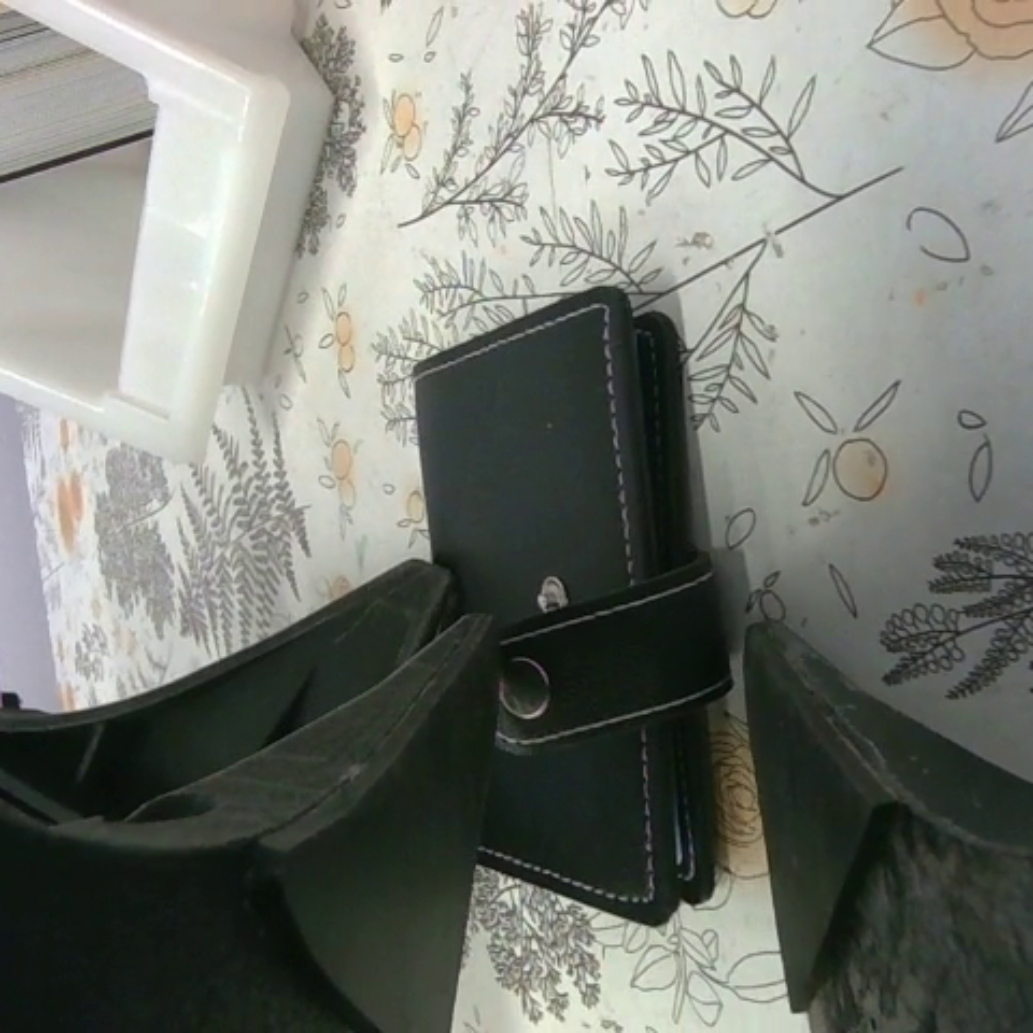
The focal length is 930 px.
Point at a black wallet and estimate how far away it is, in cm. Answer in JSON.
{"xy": [552, 403], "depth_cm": 16.8}
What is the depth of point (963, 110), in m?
0.118
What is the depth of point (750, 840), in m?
0.160
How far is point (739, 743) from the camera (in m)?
0.159
